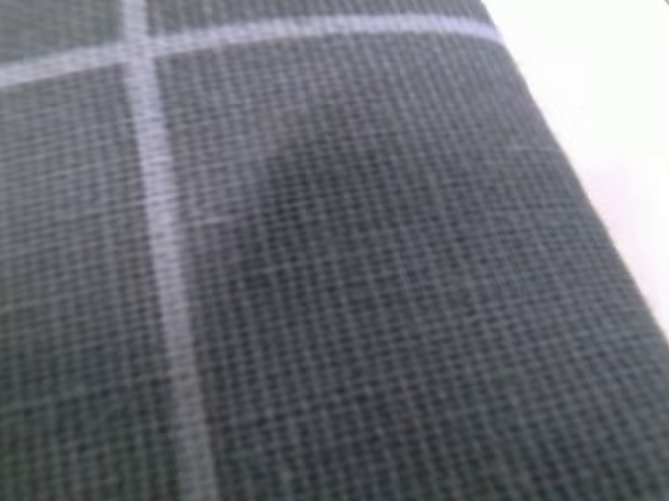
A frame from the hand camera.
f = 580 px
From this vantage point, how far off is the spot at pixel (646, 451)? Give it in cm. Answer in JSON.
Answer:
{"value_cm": 5.7}
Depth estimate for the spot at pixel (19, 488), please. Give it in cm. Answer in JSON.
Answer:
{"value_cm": 5.2}
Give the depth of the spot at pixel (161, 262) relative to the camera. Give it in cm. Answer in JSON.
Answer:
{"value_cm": 5.9}
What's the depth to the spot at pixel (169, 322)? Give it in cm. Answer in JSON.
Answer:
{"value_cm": 5.7}
